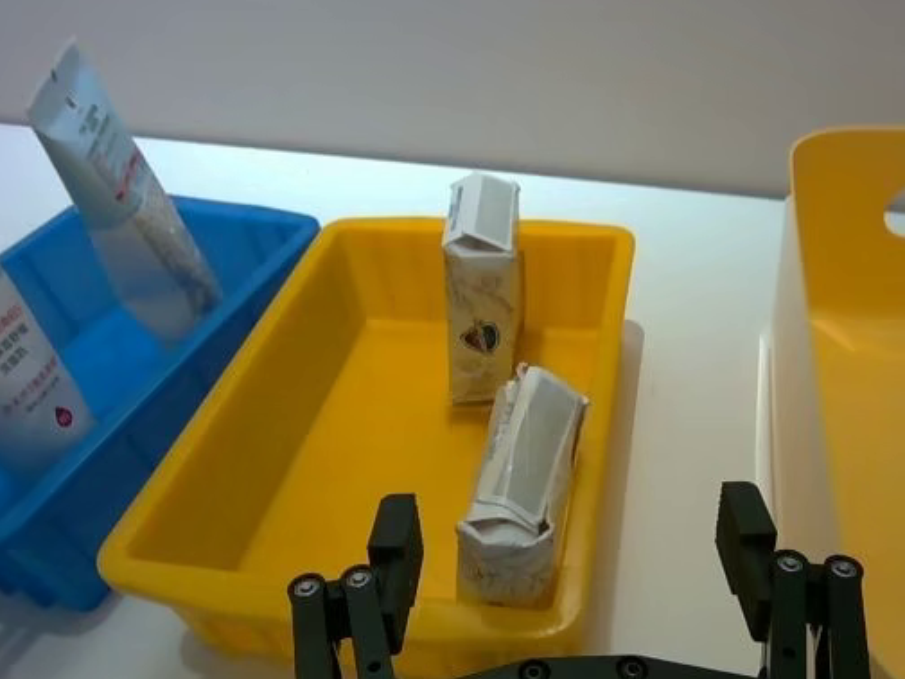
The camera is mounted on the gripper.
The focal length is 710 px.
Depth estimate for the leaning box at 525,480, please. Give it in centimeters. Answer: Around 19.7 centimeters
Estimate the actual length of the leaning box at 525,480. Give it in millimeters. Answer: Around 74 millimeters
